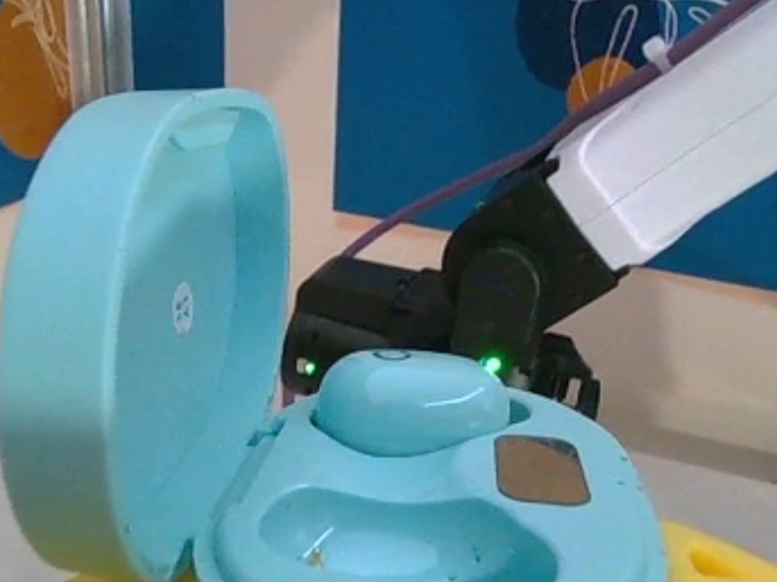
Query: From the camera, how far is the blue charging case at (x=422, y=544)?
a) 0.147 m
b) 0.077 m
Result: b)
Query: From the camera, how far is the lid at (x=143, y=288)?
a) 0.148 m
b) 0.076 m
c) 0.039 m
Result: b)
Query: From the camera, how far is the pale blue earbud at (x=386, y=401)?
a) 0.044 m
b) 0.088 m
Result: b)
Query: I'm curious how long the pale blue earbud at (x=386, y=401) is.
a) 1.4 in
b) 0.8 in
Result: b)
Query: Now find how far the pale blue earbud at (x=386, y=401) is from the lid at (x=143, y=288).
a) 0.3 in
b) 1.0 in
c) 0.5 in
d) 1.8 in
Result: b)
